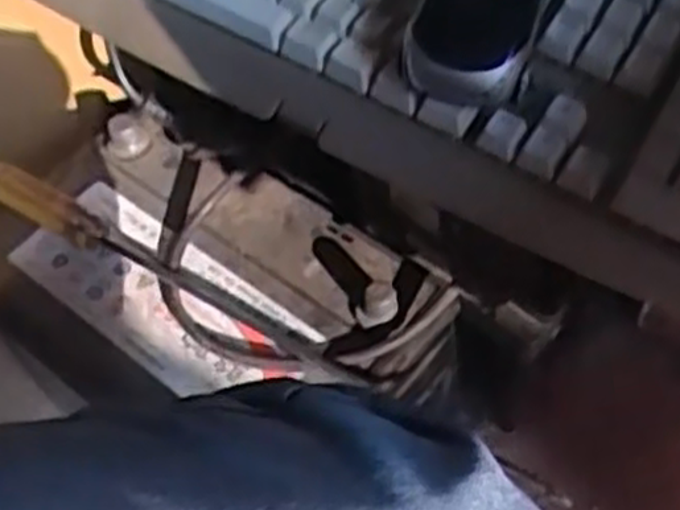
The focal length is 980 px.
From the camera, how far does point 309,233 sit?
1.929 ft

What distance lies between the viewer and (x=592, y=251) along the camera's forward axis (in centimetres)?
40.1

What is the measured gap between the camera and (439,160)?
42.8cm

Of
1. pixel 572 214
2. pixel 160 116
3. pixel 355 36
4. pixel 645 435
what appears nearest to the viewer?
pixel 572 214

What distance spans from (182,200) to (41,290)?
0.096 meters

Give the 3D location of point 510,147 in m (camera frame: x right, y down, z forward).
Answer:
(0.073, -0.046, 0.415)

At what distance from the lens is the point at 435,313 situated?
53.6cm

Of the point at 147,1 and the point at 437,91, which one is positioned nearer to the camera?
the point at 437,91

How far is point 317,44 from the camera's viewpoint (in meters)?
0.451

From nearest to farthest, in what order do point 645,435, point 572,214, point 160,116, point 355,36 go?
1. point 572,214
2. point 355,36
3. point 160,116
4. point 645,435

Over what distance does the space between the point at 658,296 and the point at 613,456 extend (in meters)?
0.337

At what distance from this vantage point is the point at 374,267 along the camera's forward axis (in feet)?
1.841

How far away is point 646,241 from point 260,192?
0.278 metres

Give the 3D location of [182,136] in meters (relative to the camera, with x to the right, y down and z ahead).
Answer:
(-0.098, -0.074, 0.623)

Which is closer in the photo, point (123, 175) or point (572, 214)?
point (572, 214)

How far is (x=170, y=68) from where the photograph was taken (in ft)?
1.560

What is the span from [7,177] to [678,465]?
48.7 centimetres

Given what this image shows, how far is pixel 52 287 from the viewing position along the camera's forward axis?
596 millimetres

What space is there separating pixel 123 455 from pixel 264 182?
13.99 inches

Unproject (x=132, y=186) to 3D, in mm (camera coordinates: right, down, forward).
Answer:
(-129, -43, 629)

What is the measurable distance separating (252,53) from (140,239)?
17.7 centimetres

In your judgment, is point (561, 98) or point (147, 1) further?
point (147, 1)

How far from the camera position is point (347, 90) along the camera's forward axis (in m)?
0.445
